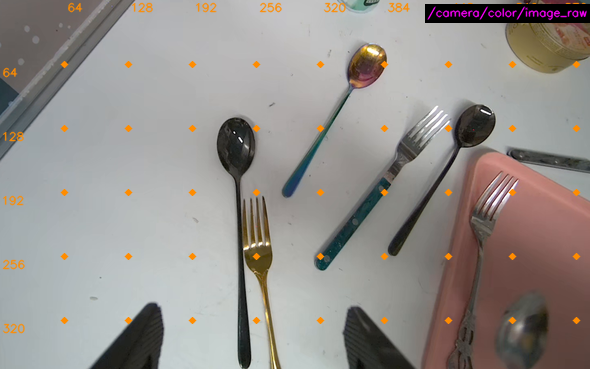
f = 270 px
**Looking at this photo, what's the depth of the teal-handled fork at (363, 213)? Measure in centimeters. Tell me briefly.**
Close to 29.4 cm.

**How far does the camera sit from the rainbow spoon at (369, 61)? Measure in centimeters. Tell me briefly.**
The depth is 33.1 cm.

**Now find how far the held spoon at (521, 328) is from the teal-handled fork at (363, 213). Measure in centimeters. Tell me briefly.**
Approximately 13.0 cm.

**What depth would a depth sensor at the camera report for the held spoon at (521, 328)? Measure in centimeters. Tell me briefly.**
Depth: 21.1 cm.

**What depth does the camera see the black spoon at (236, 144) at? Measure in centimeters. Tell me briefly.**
It's about 26.4 cm away.

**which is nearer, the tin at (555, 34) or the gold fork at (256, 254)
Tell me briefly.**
Should be the gold fork.

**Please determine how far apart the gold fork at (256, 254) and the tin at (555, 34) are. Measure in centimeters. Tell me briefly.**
It comes to 46.3 cm.

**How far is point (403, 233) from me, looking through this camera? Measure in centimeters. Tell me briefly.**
Point (403, 233) sits about 30.8 cm away.

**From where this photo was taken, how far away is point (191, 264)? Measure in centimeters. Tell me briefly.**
Roughly 24.6 cm from the viewpoint.

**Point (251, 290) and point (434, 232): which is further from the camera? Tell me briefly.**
My answer is point (434, 232).

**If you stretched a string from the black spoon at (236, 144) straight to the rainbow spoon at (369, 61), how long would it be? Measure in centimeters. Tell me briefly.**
~18.9 cm

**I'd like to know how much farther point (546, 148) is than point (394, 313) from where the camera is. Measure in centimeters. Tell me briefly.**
Estimated 10.5 cm.

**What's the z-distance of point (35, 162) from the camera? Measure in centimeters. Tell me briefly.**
Roughly 22.7 cm from the viewpoint.

